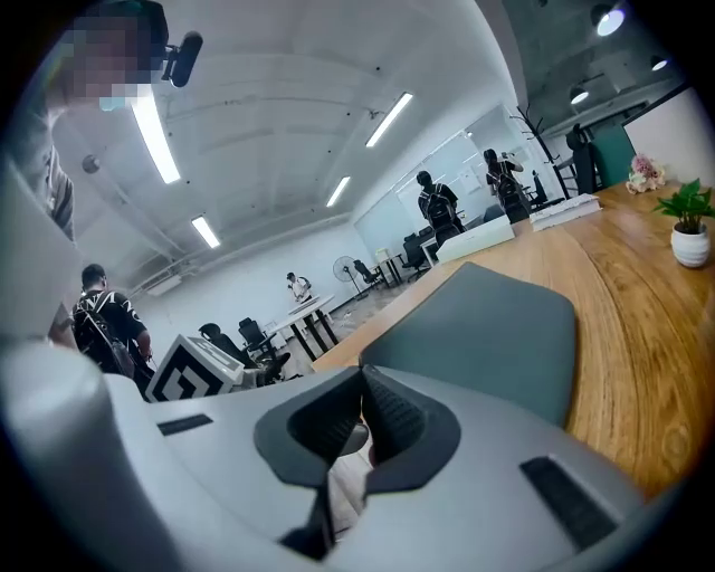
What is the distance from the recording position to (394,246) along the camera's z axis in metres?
4.503

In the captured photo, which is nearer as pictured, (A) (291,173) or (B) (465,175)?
(B) (465,175)

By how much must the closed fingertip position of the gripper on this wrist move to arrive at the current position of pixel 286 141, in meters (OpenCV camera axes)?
(-1.410, -2.727, 2.377)

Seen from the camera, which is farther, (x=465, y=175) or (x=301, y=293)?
(x=301, y=293)

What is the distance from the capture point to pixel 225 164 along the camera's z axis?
2193 millimetres

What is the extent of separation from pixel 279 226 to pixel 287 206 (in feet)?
2.218

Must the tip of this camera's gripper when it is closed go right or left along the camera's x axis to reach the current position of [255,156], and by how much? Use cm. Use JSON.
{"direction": "left", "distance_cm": 201.0}

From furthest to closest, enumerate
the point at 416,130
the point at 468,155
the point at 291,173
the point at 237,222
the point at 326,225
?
the point at 326,225, the point at 237,222, the point at 291,173, the point at 416,130, the point at 468,155

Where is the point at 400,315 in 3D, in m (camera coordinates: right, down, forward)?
(0.099, 0.084, 0.417)

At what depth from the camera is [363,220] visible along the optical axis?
4.991 metres

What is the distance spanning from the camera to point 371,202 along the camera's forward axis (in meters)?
4.527

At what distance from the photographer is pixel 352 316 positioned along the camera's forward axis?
3.539m

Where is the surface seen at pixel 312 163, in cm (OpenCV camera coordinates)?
(-116.2, -280.7, 341.9)

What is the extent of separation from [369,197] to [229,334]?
5.284 metres

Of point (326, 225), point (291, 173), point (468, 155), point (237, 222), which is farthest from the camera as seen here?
point (326, 225)

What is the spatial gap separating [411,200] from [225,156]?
3909 millimetres

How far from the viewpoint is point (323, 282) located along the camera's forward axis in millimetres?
4797

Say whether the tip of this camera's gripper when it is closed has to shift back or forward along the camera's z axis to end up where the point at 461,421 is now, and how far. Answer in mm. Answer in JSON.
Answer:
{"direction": "back", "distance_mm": 58}

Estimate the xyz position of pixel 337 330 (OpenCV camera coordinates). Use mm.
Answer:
(-455, 917, 3167)

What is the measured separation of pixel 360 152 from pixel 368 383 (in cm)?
459.6

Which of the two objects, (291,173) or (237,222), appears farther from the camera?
(237,222)

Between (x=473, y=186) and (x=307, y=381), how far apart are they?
3.743m

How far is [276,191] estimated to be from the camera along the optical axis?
3.743m

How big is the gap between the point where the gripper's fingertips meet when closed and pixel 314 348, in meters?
3.066

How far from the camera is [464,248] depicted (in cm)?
59.4

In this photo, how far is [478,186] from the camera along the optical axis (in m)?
2.483

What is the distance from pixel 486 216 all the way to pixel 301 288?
431.0 centimetres
